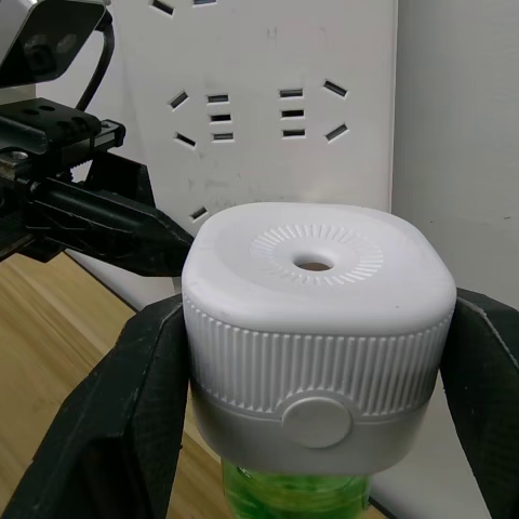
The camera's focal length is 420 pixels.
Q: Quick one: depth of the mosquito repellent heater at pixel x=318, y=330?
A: 7.2 centimeters.
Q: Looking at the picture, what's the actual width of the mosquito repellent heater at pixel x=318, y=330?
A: 4.9 centimeters.
